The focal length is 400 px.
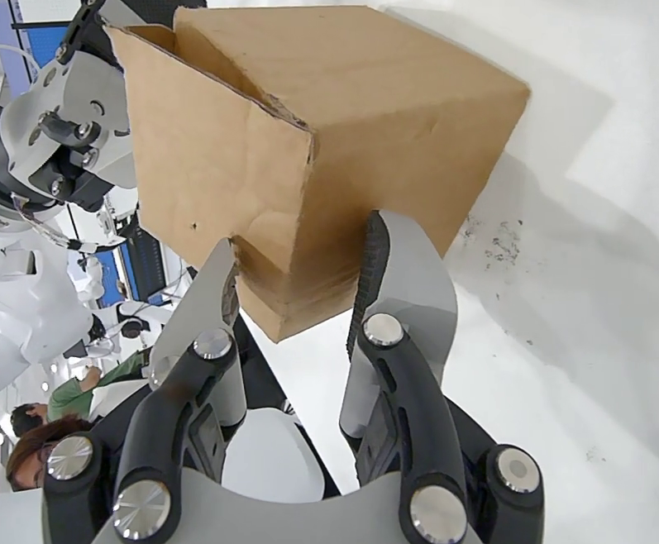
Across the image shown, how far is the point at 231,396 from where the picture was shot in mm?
89

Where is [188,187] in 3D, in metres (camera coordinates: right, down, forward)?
(-0.044, -0.026, 0.119)

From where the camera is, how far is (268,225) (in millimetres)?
104

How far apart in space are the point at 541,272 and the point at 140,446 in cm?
12.0

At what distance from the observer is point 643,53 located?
3.36 inches

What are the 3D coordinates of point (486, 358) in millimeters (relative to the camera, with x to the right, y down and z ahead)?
(61, 34, 160)

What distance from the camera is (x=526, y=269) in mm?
132

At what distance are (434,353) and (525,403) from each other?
83 millimetres

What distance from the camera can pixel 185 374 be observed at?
8.2 cm

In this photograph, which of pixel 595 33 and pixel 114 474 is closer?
pixel 114 474

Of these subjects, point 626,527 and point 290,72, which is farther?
point 626,527

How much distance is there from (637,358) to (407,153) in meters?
0.09

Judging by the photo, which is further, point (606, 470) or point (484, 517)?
point (606, 470)

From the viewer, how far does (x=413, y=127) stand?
0.314 feet

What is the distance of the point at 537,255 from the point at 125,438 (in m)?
0.12

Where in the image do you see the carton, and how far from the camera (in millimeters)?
[312,137], 80 millimeters

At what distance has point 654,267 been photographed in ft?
0.32

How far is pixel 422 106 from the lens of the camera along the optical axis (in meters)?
0.09
